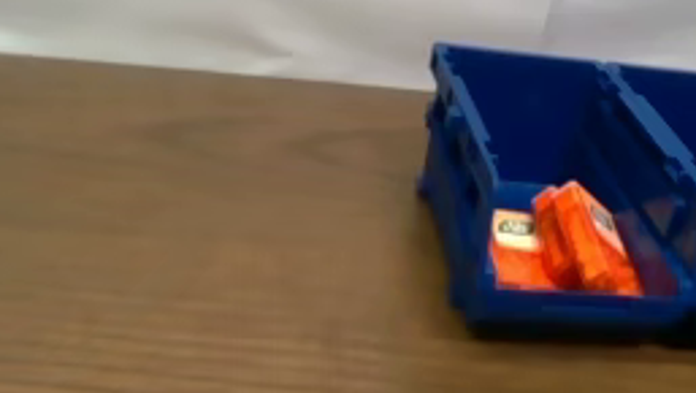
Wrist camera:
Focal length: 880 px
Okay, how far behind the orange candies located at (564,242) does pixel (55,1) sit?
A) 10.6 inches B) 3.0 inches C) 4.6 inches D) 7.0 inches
D)

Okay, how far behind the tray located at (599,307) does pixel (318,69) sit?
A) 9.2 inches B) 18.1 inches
A)

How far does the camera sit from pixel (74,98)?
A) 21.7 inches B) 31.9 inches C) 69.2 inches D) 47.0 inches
A)

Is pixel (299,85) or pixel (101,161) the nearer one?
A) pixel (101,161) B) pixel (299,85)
A)

